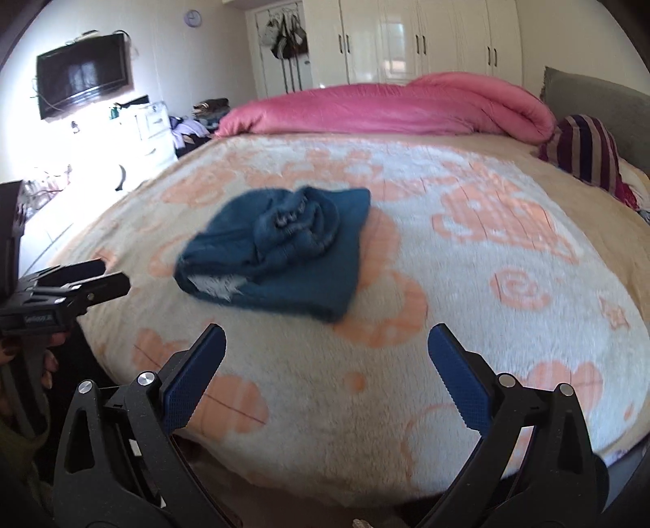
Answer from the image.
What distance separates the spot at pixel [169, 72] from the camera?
About 146 cm
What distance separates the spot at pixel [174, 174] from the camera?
About 65 cm
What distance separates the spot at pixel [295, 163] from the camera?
About 56 cm
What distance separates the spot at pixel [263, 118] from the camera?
About 89 cm
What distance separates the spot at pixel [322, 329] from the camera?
About 21 cm
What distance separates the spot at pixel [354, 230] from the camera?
About 29 cm
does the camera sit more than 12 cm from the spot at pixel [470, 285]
Yep
